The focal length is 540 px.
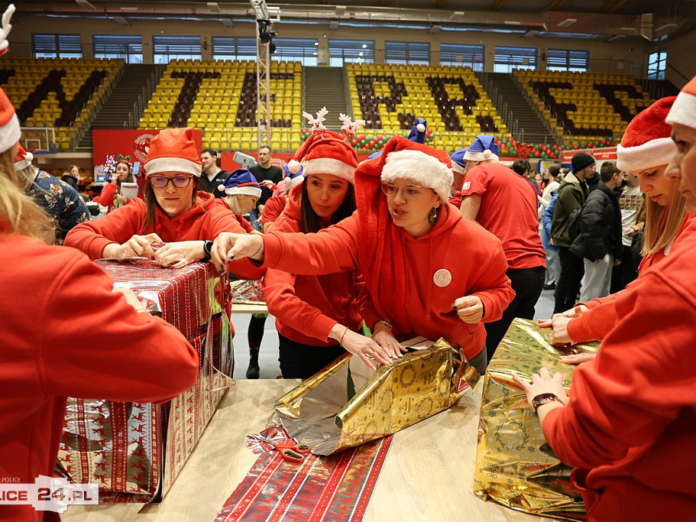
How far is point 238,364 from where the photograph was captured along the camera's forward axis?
167 inches

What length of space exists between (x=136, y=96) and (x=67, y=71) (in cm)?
267

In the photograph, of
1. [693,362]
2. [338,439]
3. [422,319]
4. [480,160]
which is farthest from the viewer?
[480,160]

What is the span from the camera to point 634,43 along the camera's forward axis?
20.5 meters

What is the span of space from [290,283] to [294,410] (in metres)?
0.47

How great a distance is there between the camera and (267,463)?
4.90 feet

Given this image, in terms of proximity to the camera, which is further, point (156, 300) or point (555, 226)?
point (555, 226)

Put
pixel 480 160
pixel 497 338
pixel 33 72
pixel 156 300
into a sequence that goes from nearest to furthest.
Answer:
1. pixel 156 300
2. pixel 497 338
3. pixel 480 160
4. pixel 33 72

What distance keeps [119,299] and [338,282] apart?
1.31m

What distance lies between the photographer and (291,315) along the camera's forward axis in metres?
1.85

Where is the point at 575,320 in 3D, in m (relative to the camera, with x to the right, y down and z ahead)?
(0.60, 0.16, 1.43)

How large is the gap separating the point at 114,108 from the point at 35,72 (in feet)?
11.4

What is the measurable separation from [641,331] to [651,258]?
3.18 ft

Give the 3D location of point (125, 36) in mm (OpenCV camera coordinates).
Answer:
(-7931, -8010, 19212)

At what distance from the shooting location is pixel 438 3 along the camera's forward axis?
1735cm

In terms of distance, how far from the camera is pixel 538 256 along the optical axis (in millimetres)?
3448

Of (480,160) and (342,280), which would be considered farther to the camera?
(480,160)

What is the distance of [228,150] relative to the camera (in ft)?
44.6

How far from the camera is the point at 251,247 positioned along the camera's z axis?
1593 millimetres

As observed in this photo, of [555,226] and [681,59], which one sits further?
[681,59]

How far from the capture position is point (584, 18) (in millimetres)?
17319

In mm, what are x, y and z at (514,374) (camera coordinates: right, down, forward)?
(381, 259, 1235)

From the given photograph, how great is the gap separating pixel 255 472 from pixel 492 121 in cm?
1684
